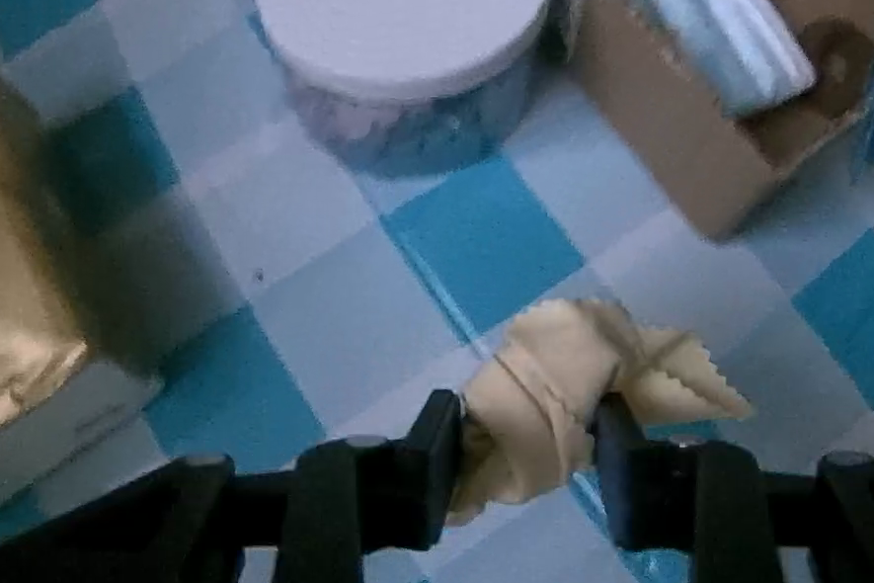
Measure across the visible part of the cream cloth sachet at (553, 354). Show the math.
True size ≈ 3.1 cm
Opposite edges: (533, 303), (591, 448)
Size in pixels = √((591 − 533)² + (448 − 303)²) = 156 px
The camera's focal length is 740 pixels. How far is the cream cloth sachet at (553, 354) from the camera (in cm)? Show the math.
Depth = focal length × true size ÷ size in pixels = 740 × 3.1 ÷ 156 = 14.7 cm
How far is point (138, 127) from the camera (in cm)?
26.2
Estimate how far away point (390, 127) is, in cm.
23.3
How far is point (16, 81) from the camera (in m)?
0.263
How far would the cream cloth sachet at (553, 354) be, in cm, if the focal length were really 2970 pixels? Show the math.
Depth = focal length × true size ÷ size in pixels = 2970 × 3.1 ÷ 156 = 59.0 cm
